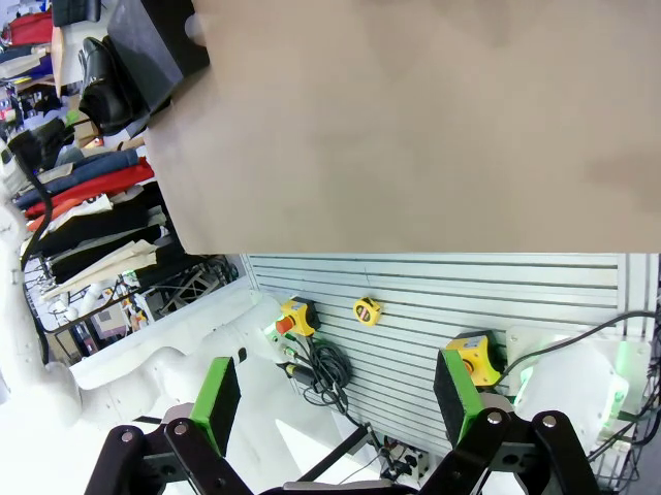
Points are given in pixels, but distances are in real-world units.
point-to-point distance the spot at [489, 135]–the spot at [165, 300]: 3556 mm
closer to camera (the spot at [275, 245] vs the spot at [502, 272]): the spot at [502, 272]
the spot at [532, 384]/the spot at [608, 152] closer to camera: the spot at [608, 152]
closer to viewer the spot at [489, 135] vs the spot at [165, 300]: the spot at [489, 135]
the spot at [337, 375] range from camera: 960 mm
